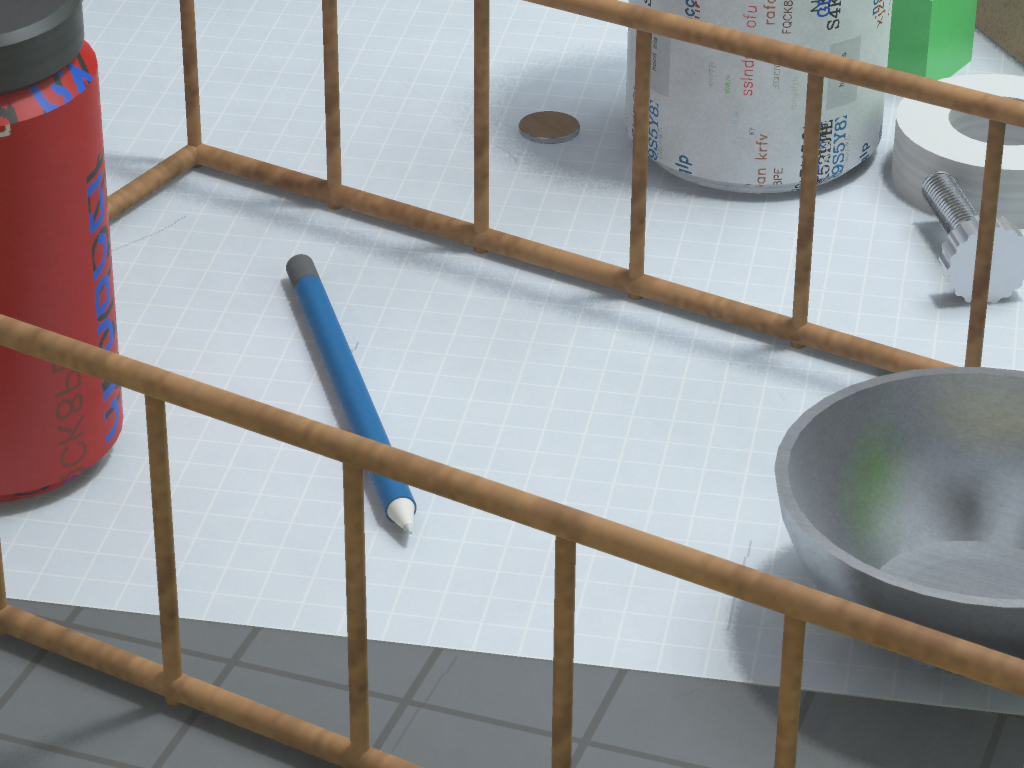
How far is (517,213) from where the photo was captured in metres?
0.860

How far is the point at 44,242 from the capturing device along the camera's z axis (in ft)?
2.280

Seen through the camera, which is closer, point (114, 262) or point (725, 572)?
point (725, 572)

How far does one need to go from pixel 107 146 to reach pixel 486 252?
0.131m

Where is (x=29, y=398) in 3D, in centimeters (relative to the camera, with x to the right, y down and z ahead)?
(-11.5, 0.3, 71.3)

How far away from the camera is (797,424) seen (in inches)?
27.26

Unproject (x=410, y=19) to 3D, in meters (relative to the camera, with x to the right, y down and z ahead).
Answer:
(-0.033, -0.119, 0.973)

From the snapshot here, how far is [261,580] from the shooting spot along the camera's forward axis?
70.4 cm

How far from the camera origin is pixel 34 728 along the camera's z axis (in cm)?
65.7

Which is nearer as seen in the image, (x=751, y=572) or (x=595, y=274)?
(x=751, y=572)

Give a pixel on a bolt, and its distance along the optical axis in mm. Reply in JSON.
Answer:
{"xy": [964, 241], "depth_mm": 806}

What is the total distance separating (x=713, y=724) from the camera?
2.164ft

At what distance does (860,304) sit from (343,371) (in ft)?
0.484

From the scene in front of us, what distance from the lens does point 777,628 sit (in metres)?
0.689

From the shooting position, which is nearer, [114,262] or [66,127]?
[66,127]

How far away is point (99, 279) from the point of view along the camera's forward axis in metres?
0.717

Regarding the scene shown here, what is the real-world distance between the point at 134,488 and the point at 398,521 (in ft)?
0.226

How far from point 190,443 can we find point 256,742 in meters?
0.123
